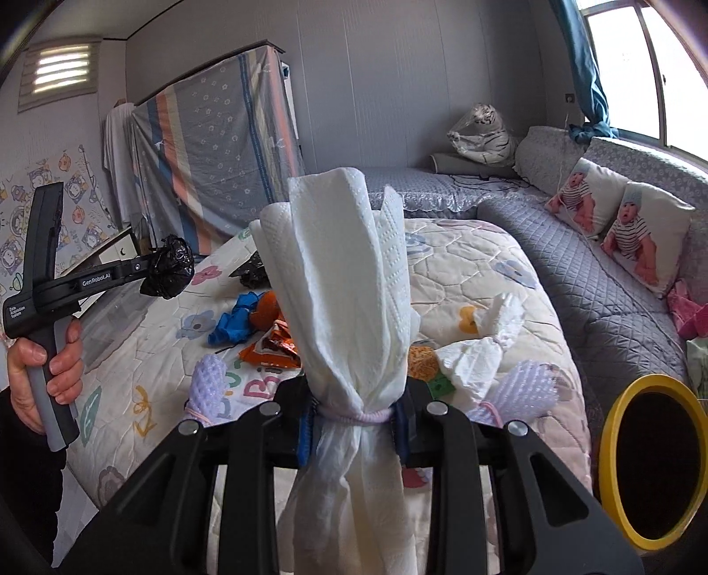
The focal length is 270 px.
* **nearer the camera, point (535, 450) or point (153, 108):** point (535, 450)
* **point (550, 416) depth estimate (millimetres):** 187
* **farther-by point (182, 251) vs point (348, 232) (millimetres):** 133
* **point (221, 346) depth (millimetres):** 336
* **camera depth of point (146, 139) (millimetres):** 1619
